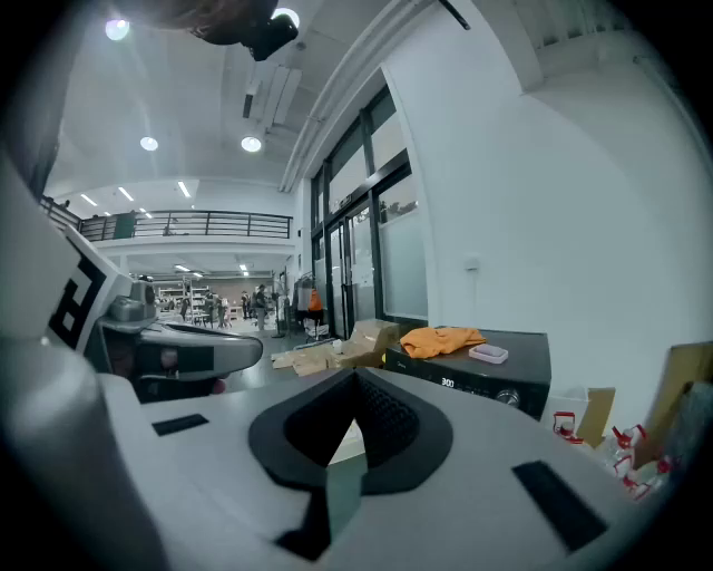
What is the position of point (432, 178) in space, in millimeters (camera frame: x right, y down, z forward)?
(682, -914, 1249)

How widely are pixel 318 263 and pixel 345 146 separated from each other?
110.99 inches

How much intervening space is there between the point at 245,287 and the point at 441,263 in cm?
552.8

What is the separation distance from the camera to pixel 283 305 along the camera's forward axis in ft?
13.586

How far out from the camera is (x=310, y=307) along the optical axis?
3.326 metres

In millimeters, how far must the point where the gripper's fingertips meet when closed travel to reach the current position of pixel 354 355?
1561

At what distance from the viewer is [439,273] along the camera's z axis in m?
1.278

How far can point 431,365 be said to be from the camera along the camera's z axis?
50.4 centimetres

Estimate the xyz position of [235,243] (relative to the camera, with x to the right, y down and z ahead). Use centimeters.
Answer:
(-317.1, -108.5, 390.5)

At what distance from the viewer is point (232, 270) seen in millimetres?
4759

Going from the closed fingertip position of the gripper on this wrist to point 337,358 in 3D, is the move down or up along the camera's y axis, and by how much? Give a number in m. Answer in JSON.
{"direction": "down", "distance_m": 0.637}

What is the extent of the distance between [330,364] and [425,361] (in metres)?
1.332

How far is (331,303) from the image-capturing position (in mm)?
3552

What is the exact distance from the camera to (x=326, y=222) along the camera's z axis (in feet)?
11.750

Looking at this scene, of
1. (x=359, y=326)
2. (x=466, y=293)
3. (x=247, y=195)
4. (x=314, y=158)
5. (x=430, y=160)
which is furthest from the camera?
(x=247, y=195)

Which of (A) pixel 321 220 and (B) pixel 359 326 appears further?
(A) pixel 321 220

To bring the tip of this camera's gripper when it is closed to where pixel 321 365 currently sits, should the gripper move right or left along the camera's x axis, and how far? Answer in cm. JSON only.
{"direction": "left", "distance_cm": 43.5}

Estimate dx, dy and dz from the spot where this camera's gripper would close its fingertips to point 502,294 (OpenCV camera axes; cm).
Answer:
(96.3, 1.6, 77.0)

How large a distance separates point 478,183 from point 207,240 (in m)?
5.342

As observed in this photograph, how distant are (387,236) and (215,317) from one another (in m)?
5.475

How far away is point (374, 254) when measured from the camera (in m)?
2.359

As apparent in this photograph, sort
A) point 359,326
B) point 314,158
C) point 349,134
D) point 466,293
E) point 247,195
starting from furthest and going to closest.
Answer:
point 247,195 > point 314,158 > point 349,134 > point 359,326 > point 466,293

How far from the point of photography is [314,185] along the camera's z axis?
14.127 feet

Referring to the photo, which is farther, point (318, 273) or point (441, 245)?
point (318, 273)

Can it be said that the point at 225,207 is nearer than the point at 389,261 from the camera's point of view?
No

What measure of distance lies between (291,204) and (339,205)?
251.6 cm

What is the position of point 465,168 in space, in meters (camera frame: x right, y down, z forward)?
(0.845, -0.879, 1.000)
